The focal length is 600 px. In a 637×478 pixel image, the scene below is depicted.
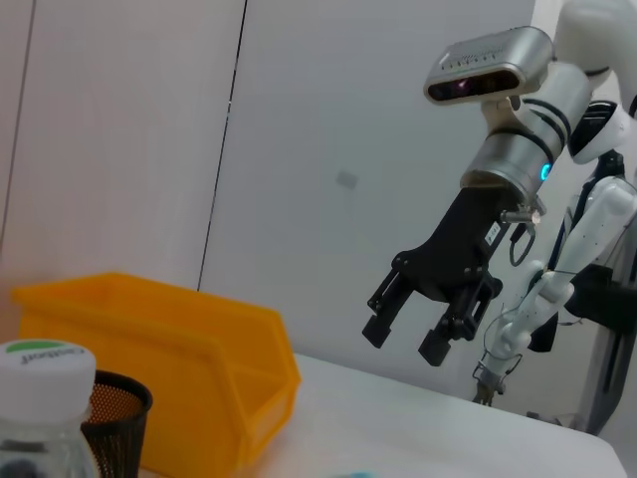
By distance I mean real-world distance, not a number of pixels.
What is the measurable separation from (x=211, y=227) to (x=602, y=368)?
4.870 feet

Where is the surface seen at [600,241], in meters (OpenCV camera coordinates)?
(0.825, 0.000, 1.753)

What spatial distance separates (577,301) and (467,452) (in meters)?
1.42

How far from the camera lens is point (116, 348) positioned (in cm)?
46.2

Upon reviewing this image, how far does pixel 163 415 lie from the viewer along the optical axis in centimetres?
46.2

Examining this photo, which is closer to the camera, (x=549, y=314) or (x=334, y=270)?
(x=334, y=270)

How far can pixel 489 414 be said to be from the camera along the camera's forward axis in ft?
2.48

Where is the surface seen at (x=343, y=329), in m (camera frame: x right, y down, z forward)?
(0.046, 0.127, 0.876)

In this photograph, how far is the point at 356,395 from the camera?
729mm

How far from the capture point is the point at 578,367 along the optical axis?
7.995 feet

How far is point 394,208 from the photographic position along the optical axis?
849 millimetres

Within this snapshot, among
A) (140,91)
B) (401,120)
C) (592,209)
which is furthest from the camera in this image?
(592,209)

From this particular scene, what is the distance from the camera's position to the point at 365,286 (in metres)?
0.86

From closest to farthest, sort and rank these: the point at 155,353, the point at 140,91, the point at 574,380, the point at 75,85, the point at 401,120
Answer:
1. the point at 155,353
2. the point at 75,85
3. the point at 140,91
4. the point at 401,120
5. the point at 574,380

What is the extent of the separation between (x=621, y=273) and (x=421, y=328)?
4.261 ft

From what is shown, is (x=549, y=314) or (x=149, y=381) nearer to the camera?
(x=149, y=381)

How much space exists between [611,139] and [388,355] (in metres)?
1.45

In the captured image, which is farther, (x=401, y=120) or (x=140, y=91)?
(x=401, y=120)

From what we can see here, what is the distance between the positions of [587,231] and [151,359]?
1603mm

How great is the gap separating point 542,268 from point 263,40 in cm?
142.3

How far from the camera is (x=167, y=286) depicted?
1.916 feet

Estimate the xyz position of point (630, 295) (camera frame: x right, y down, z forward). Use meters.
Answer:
(0.954, 0.161, 1.837)

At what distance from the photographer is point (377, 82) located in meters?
0.85
